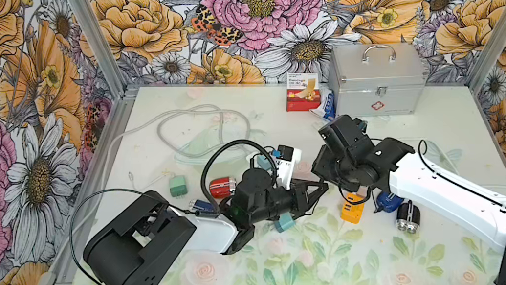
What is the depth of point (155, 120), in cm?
115.3
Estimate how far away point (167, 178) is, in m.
1.01
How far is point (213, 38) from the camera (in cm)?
113.3
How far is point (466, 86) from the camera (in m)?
1.26
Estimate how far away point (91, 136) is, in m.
1.10
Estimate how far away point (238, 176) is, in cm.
100.7
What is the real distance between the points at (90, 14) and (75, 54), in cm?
12.0
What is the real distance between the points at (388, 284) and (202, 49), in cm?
83.7
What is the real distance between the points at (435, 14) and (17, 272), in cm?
122.1
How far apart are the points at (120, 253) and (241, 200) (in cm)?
26.2
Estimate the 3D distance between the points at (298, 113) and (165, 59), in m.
0.46
